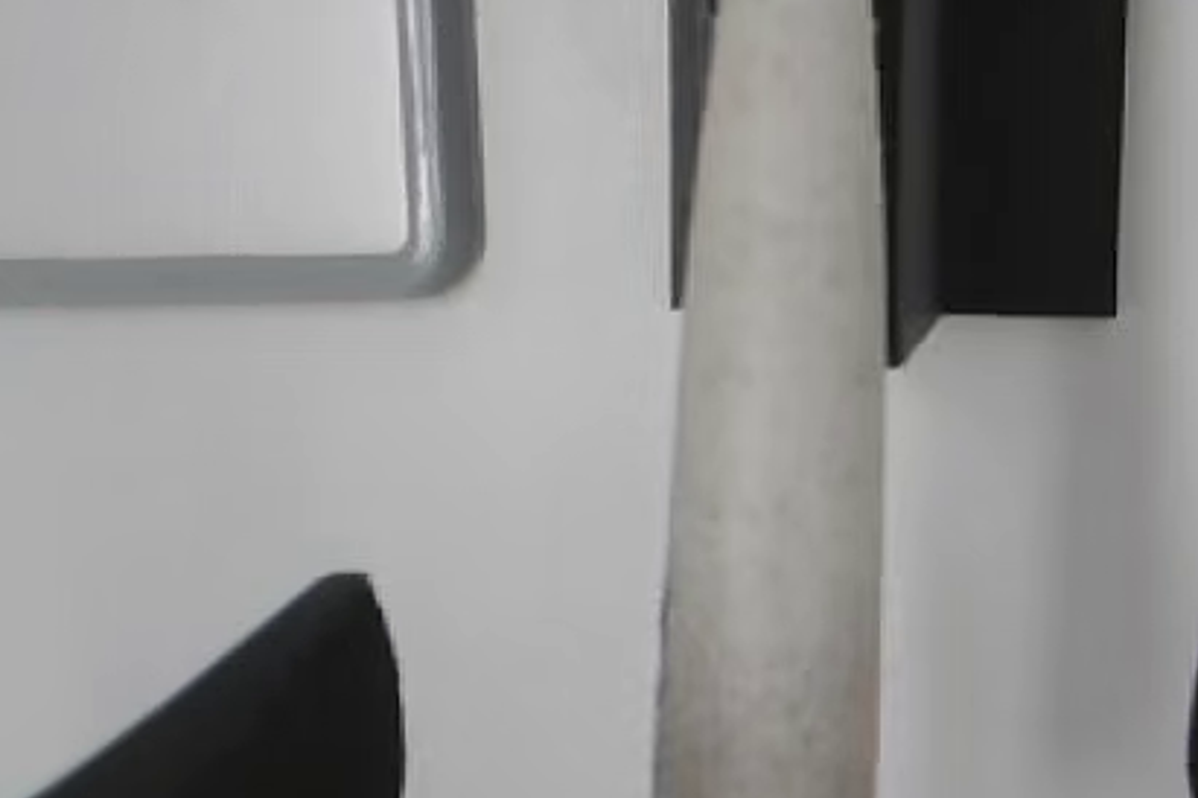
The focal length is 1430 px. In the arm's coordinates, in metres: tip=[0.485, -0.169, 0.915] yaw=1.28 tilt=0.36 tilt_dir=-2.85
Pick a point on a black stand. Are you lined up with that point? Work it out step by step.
Black stand: at (1004, 27)
Where the gripper would land: (802, 684)
Offset right in the image ≈ 0.010 m
Offset up in the image ≈ 0.069 m
Image right, in the arm's axes = (cos(yaw), sin(yaw)) = (cos(1.28), sin(1.28)) = (0.287, 0.958)
Image up, in the arm's axes = (-sin(yaw), cos(yaw)) = (-0.958, 0.287)
Move = offset right · image right + offset up · image up = 0.010 · (0.287, 0.958) + 0.069 · (-0.958, 0.287) = (-0.063, 0.029) m
Goal = tip + move = (0.485, -0.169) + (-0.063, 0.029) = (0.422, -0.140) m
Length of the move = √((-0.063)² + 0.029²) = 0.069 m
Lined up (within 0.02 m)? 0.069 ≥ 0.02, so no
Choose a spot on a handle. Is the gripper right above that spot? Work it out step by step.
Handle: at (765, 467)
Where the gripper would land: (802, 684)
Offset right in the image ≈ -0.002 m
Offset up in the image ≈ 0.019 m
Image right, in the arm's axes = (cos(yaw), sin(yaw)) = (cos(1.28), sin(1.28)) = (0.287, 0.958)
Image up, in the arm's axes = (-sin(yaw), cos(yaw)) = (-0.958, 0.287)
Move = offset right · image right + offset up · image up = -0.002 · (0.287, 0.958) + 0.019 · (-0.958, 0.287) = (-0.019, 0.004) m
Goal = tip + move = (0.485, -0.169) + (-0.019, 0.004) = (0.466, -0.165) m
Length of the move = √((-0.019)² + 0.004²) = 0.019 m
Lined up (within 0.02 m)? 0.019 < 0.02, so yes
